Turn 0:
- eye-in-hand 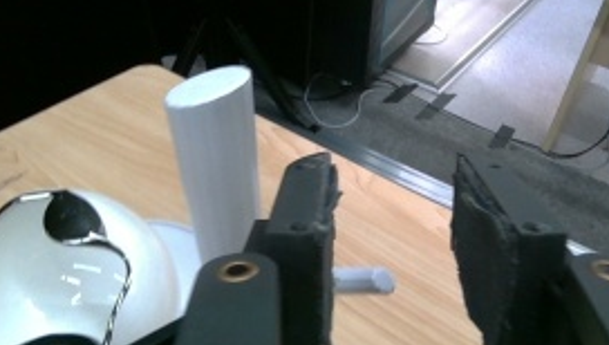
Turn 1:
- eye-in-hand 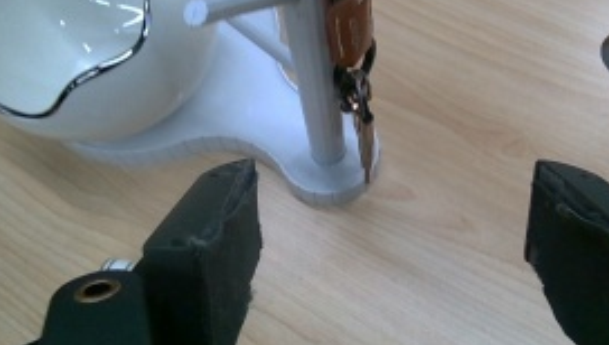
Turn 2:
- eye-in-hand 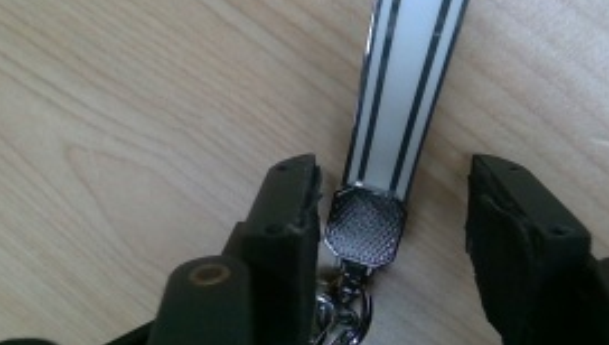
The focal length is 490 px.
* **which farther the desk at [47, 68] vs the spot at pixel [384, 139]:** the desk at [47, 68]
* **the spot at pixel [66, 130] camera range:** 0.13 metres
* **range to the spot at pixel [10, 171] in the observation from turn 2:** 0.14 metres
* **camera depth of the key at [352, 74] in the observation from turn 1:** 0.21 metres
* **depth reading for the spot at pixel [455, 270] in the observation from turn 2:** 0.11 metres
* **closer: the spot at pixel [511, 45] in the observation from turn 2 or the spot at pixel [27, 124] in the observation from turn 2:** the spot at pixel [511, 45] in the observation from turn 2
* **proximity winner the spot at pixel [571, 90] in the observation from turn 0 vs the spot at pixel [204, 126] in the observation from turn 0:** the spot at pixel [204, 126] in the observation from turn 0
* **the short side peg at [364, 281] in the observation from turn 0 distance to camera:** 0.13 metres
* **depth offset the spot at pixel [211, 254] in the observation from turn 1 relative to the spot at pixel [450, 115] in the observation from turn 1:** -0.22 metres
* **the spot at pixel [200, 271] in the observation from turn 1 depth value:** 0.07 metres
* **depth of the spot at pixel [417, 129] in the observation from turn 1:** 0.29 metres
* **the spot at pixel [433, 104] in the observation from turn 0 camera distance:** 1.65 metres
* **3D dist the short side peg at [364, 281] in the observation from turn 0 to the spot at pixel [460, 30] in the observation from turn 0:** 2.13 metres
